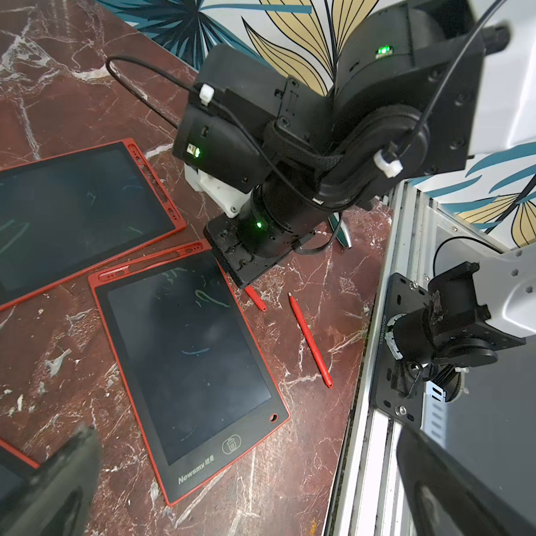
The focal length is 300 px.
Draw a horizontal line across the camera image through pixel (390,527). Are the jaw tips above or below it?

above

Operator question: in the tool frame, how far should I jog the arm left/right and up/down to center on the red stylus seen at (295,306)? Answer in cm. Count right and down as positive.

(6, 13)

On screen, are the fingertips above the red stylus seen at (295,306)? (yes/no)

no

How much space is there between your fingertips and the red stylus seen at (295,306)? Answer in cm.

30

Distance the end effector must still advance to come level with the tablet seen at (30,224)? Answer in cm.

24

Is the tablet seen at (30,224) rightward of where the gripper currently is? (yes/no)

no

